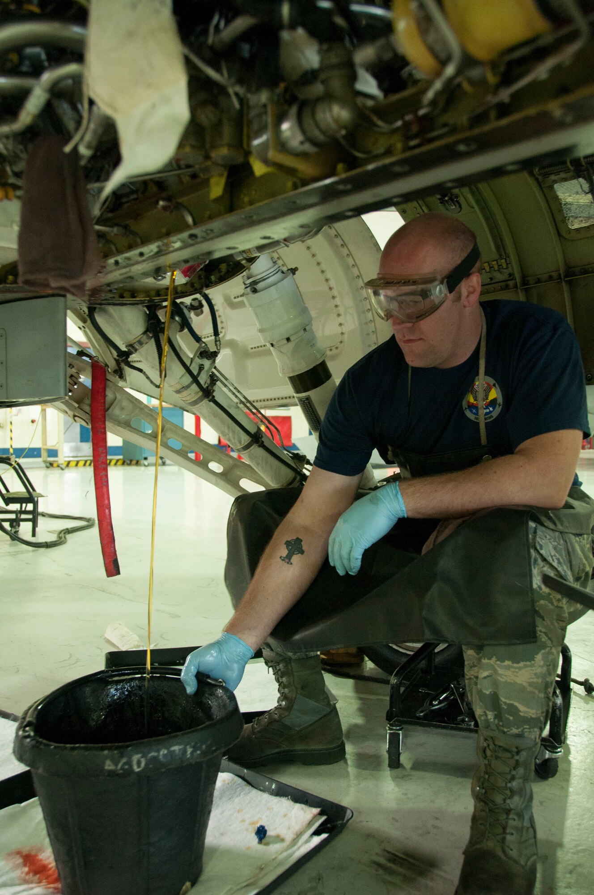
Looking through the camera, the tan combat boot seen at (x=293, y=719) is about 181.1 cm away.
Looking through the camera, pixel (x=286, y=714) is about 182.2 cm away.
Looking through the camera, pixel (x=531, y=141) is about 112.2 cm away.
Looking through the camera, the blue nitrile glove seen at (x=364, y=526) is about 168.8 cm away.
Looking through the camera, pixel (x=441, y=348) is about 176.9 cm away.
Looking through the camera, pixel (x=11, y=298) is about 195.3 cm away.
